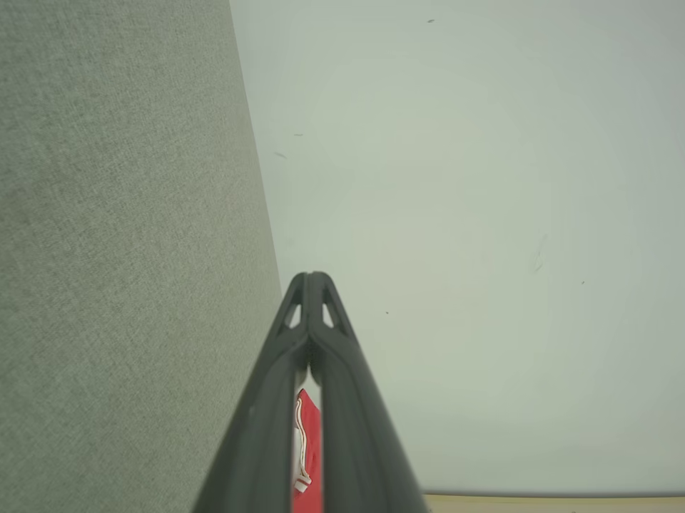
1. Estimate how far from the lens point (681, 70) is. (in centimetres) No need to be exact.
about 47 centimetres
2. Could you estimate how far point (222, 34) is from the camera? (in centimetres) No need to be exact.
about 32 centimetres
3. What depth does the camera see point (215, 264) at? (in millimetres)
about 290 millimetres
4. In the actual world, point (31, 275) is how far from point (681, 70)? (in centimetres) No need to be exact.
about 71 centimetres
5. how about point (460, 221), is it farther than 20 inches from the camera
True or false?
true
